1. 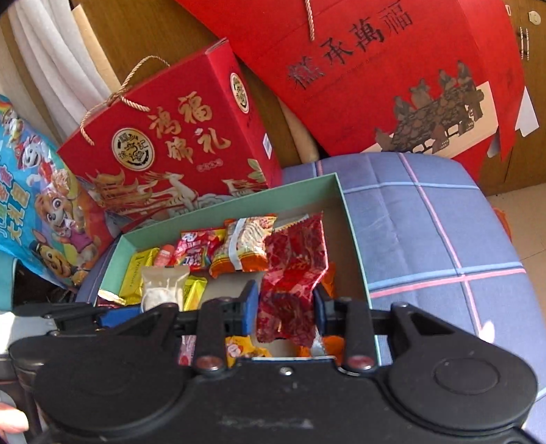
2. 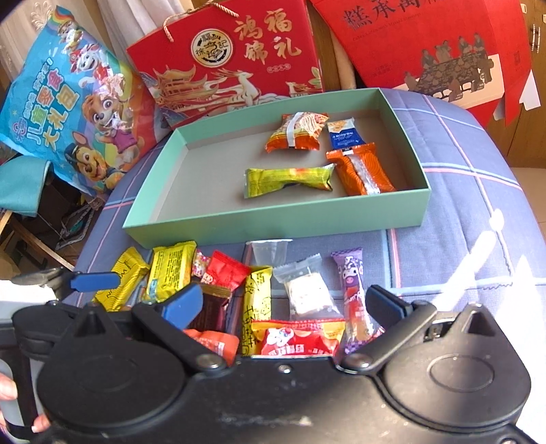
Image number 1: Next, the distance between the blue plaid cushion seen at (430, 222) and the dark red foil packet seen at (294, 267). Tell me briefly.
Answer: Approximately 24.1 cm.
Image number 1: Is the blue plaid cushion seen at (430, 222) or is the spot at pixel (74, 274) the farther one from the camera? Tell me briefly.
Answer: It would be the spot at pixel (74, 274).
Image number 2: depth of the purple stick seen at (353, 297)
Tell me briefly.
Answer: About 21.6 cm from the camera.
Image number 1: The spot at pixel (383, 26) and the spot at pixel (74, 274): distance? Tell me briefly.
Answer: About 77.9 cm apart.
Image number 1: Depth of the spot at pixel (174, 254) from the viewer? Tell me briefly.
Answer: Depth: 36.1 cm.
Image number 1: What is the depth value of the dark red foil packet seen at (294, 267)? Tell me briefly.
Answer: The dark red foil packet seen at (294, 267) sits about 14.8 cm away.
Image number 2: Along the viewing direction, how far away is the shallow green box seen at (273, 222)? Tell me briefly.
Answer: It's about 26.7 cm away.
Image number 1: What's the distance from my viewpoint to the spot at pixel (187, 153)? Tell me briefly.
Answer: The depth is 31.8 cm.
